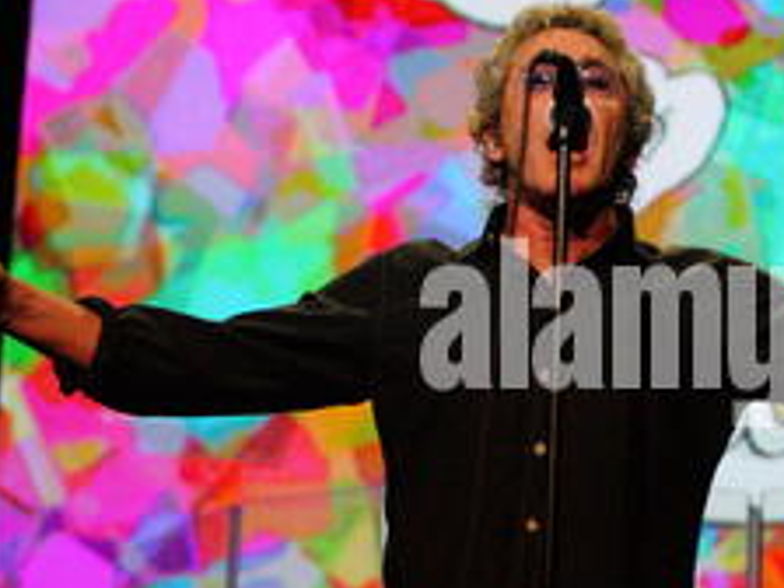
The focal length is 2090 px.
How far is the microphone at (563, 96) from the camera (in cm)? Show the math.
Opposite edges: (547, 52), (577, 153)
Actual size parallel to the image plane: about 11.7 cm
Size in the image = sqrt((577 - 547)^2 + (153 - 52)^2) = 105 px
Depth = focal length * actual size / size in the image = 2090 * 11.7 / 105 = 232.9 cm
